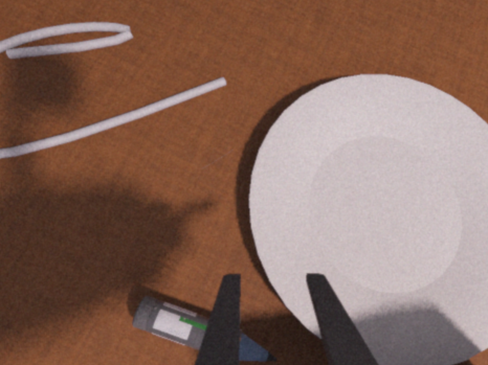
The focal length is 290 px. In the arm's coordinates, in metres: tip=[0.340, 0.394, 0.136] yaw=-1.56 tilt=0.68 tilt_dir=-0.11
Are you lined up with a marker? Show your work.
Marker: pixel (187, 327)
Spot straight below the gripper: (250, 272)
Error right in the image ≈ -0.037 m
Error up in the image ≈ -0.031 m
Image right, in the arm's axes = (cos(yaw), sin(yaw)) = (cos(-1.56), sin(-1.56)) = (0.011, -1.000)
Image up, in the arm's axes = (-sin(yaw), cos(yaw)) = (1.000, 0.011)
Move = error right × image right + error up × image up = -0.037 × (0.011, -1.000) + (-0.031) × (1.000, 0.011) = (-0.031, 0.037) m
Goal = tip + move = (0.340, 0.394) + (-0.031, 0.037) = (0.309, 0.431) m
Length of the move = √((-0.031)² + 0.037²) = 0.048 m
Lined up (within 0.02 m)? 0.048 ≥ 0.02, so no
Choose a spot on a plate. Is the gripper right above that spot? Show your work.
Plate: pixel (396, 218)
Spot straight below the gripper: (250, 272)
Error right in the image ≈ 0.105 m
Error up in the image ≈ 0.038 m
Image right, in the arm's axes = (cos(yaw), sin(yaw)) = (cos(-1.56), sin(-1.56)) = (0.011, -1.000)
Image up, in the arm's axes = (-sin(yaw), cos(yaw)) = (1.000, 0.011)
Move = error right × image right + error up × image up = 0.105 × (0.011, -1.000) + 0.038 × (1.000, 0.011) = (0.039, -0.105) m
Goal = tip + move = (0.340, 0.394) + (0.039, -0.105) = (0.379, 0.289) m
Length of the move = √(0.039² + (-0.105)²) = 0.112 m
Lined up (within 0.02 m)? 0.112 ≥ 0.02, so no
